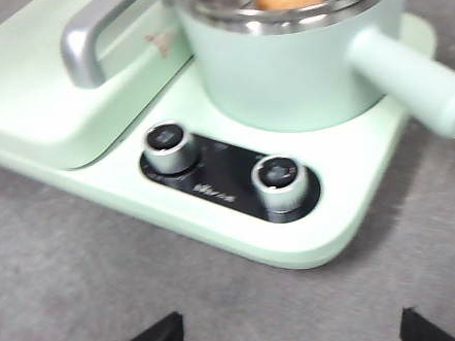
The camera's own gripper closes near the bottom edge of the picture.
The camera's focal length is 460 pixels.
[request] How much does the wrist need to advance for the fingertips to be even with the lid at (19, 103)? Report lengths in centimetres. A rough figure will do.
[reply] Looks like 24 centimetres.
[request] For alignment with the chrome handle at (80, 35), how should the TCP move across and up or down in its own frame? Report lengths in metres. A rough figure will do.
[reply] You'd move 0.14 metres to the left and 0.07 metres up.
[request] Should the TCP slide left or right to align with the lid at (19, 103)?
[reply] That's left.
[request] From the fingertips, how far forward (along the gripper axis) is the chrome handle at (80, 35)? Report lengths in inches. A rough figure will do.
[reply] Roughly 9 inches ahead of the tips.
